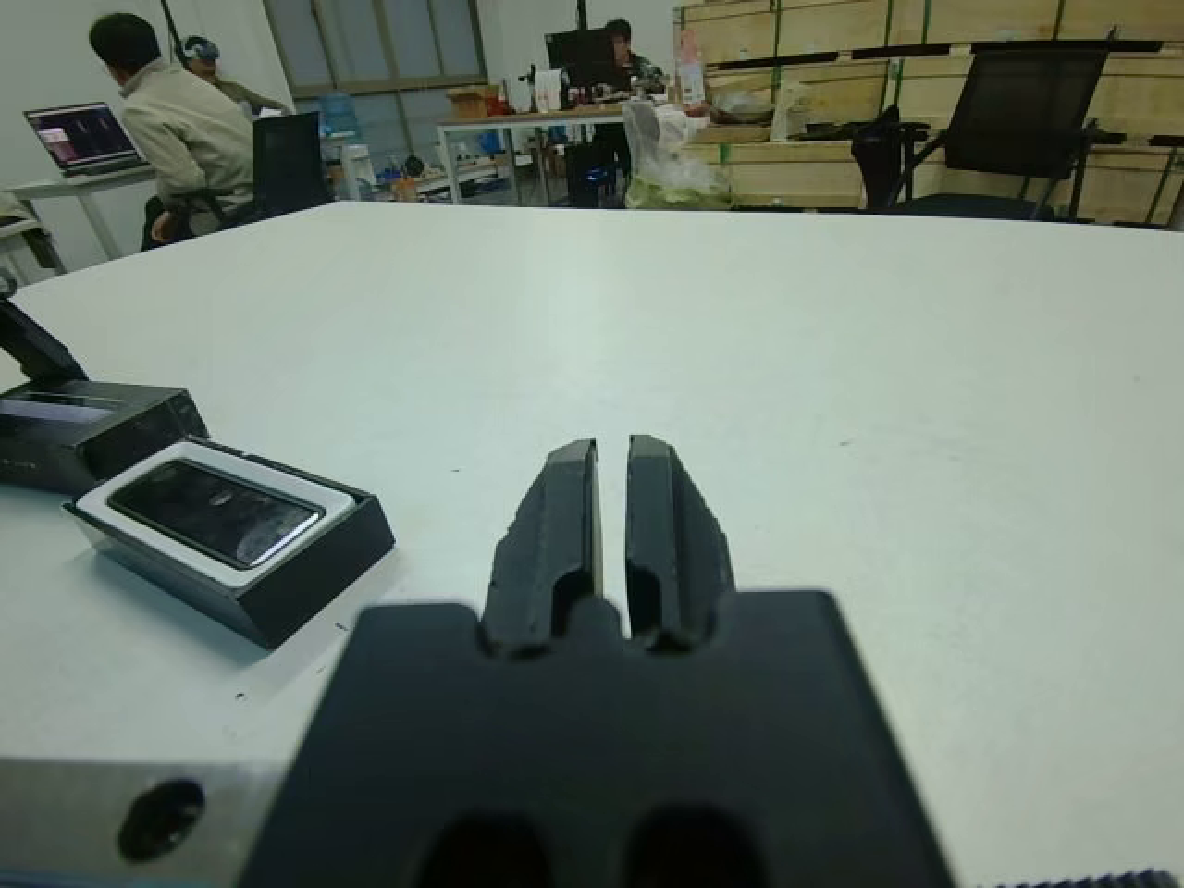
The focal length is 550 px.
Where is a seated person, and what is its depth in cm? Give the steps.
Location: (174, 121)
Edge pixels: (129, 131), (236, 102)
Size in the image = sqrt((236 - 129)**2 + (131 - 102)**2) = 111 px
Actual size ~ 36.8 cm
Depth = focal length * actual size / size in the image = 550 * 36.8 / 111 = 182.3 cm
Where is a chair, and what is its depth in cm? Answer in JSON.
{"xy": [1027, 121], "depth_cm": 173.5}
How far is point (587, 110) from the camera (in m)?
3.095
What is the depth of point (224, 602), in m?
0.153
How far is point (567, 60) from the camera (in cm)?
333.6
